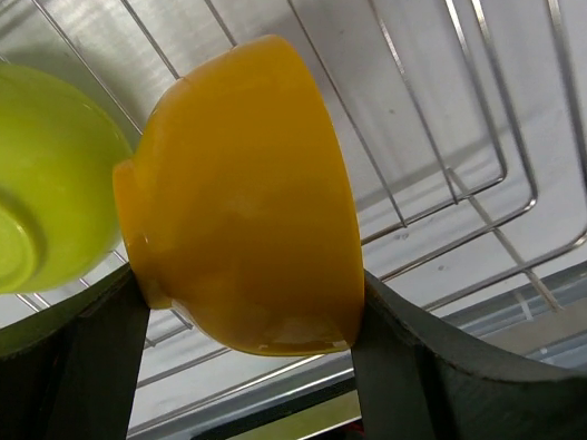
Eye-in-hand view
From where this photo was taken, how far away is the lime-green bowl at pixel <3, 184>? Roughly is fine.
16 cm

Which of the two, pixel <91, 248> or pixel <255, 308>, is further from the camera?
pixel <91, 248>

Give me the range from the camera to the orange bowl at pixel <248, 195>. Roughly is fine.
11 cm

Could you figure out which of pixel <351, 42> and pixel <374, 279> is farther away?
pixel <351, 42>

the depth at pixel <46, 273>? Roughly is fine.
18 cm

